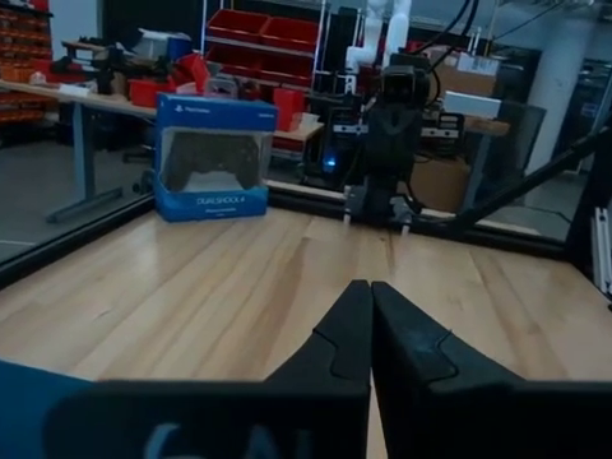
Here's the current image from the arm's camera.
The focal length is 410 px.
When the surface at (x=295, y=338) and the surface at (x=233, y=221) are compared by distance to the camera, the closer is the surface at (x=295, y=338).
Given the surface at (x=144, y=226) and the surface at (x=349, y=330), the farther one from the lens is the surface at (x=144, y=226).
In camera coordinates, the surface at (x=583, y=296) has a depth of 58 cm.
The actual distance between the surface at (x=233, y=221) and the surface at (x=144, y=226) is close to 13 cm.
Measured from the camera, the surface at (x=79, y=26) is 478 cm away.
